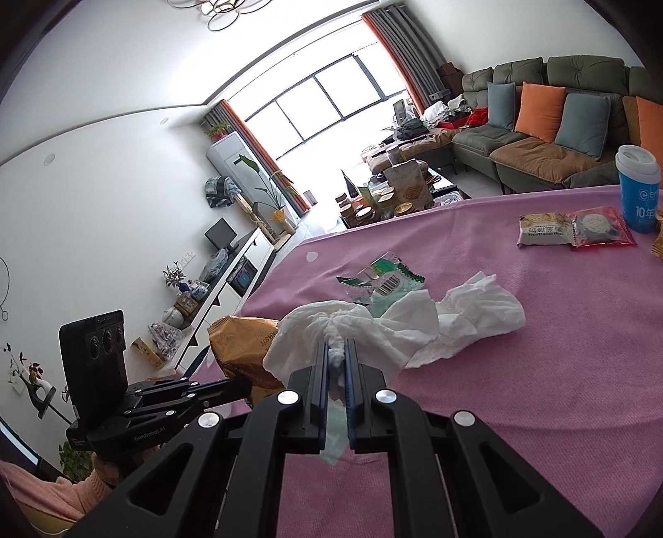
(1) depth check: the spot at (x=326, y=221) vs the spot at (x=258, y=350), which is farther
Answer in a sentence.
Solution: Comparing the spot at (x=326, y=221) with the spot at (x=258, y=350), the object at greater depth is the spot at (x=326, y=221).
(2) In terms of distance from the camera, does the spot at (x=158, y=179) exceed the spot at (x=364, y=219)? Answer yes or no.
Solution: Yes.
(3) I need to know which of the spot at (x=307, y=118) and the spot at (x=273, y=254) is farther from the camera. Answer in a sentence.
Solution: In terms of distance to the camera, between the spot at (x=307, y=118) and the spot at (x=273, y=254) the larger belongs to the spot at (x=307, y=118).
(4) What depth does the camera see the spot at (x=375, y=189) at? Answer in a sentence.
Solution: The spot at (x=375, y=189) is at a depth of 3.9 feet.
